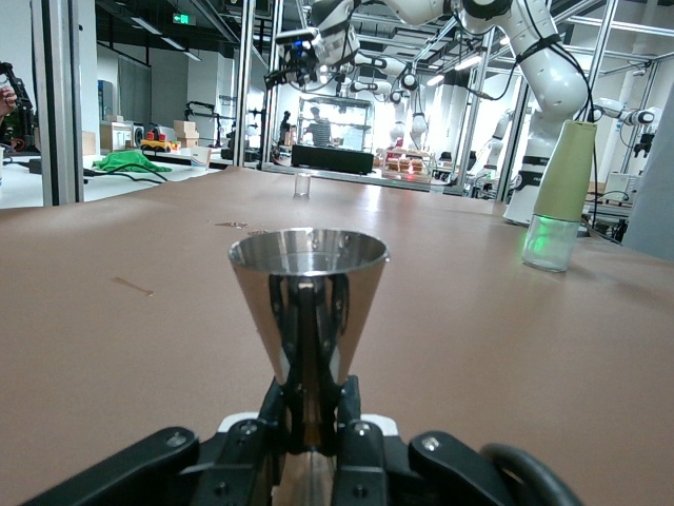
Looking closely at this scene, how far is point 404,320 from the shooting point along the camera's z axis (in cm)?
38.9

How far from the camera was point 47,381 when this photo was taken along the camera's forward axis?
0.236m

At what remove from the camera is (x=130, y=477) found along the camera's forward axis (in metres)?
0.095

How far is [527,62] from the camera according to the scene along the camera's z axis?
990 mm

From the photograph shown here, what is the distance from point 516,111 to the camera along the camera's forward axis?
174.1cm

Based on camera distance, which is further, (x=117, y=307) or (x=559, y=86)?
(x=559, y=86)

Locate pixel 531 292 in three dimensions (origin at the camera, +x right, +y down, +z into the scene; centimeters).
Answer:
(25.0, 4.5, 53.1)

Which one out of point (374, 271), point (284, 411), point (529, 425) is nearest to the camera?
point (374, 271)

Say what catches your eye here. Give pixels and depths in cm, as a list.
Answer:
- jigger (310,306): 10.8 cm

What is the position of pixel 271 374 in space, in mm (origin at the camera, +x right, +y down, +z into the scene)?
(-46, 78, 273)

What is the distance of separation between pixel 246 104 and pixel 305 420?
175.2 centimetres

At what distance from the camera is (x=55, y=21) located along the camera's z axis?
53.8 cm

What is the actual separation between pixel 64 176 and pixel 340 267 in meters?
0.616

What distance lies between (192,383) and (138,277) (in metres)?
0.200

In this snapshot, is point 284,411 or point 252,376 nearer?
point 284,411

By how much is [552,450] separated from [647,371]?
183 millimetres

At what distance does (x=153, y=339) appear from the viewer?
0.972ft

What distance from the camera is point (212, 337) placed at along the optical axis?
31.1 centimetres
